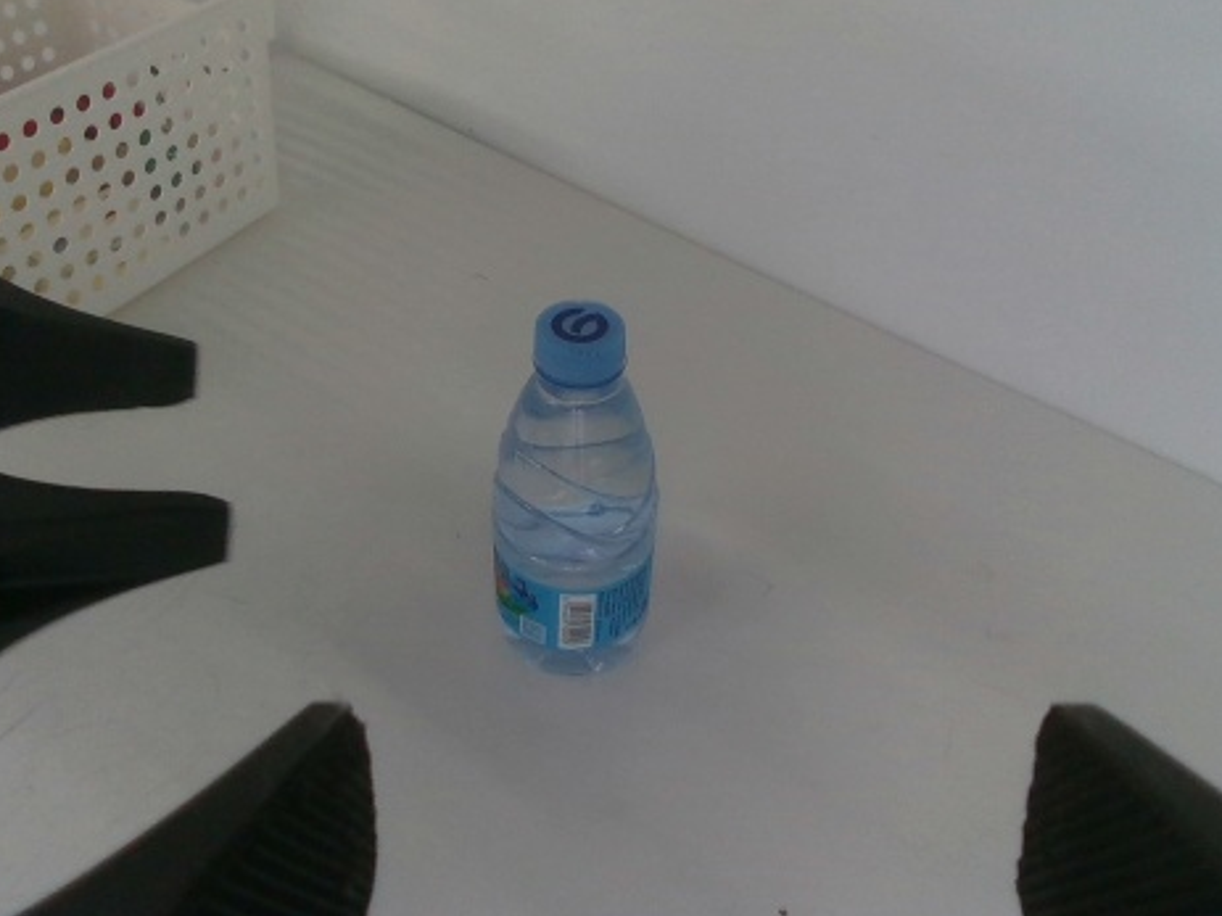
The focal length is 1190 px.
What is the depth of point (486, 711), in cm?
49.2
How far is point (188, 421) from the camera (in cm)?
60.4
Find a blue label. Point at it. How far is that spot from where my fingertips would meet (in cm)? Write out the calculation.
Where the fingertips would meet: pixel (709, 783), depth ≈ 11.9 cm
Blue label: pixel (558, 619), depth ≈ 46.1 cm
Forward = object depth - fingertip depth = 46.1 - 11.9 = 34.2 cm
Right of the fingertips ≈ -3.9 cm
Down from the fingertips ≈ 2.8 cm
Total distance = √(forward² + right² + down²) = √(34.2² + (-3.9)² + 2.8²) = 34.5 cm
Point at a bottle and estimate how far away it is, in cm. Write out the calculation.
Position in the image: (576, 455)
Edges: (494, 487), (655, 487)
Size in pixels = 655 - 494 = 161 px
True size ≈ 5.9 cm
Depth = focal length · true size / size in pixels = 1190 · 5.9 / 161 = 43.6 cm
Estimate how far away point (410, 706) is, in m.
0.490
